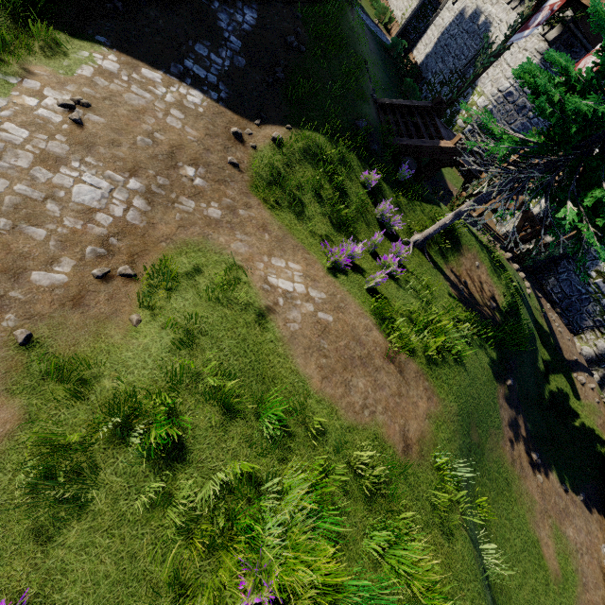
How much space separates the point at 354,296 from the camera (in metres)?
6.95

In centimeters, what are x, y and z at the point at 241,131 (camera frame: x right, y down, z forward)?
(-158, -441, 782)

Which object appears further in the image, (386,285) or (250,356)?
(386,285)

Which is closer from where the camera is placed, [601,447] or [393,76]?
[601,447]

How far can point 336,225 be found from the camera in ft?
27.6

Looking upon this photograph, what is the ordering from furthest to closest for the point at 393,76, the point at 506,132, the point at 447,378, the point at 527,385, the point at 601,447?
the point at 393,76 → the point at 601,447 → the point at 527,385 → the point at 506,132 → the point at 447,378

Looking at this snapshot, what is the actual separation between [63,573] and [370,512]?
380 cm

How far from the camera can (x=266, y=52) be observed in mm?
8836

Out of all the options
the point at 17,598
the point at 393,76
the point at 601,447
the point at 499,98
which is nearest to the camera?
the point at 17,598

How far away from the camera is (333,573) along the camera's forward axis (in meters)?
3.92

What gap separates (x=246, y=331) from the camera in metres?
5.16

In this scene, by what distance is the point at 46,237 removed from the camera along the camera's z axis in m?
4.64

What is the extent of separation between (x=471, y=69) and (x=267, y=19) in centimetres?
1972

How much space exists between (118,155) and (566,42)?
24.0 meters

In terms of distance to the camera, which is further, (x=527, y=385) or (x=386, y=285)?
(x=527, y=385)

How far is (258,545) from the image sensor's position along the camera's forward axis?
12.1ft

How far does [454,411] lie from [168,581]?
6167 millimetres

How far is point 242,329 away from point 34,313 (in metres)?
2.85

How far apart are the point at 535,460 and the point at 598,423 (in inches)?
247

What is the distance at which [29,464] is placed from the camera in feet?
10.8

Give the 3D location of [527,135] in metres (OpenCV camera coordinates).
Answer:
(5.77, -4.27, 7.74)

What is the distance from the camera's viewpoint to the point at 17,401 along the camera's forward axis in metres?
3.67

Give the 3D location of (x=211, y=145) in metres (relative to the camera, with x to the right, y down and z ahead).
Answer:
(-2.15, -3.72, 7.14)
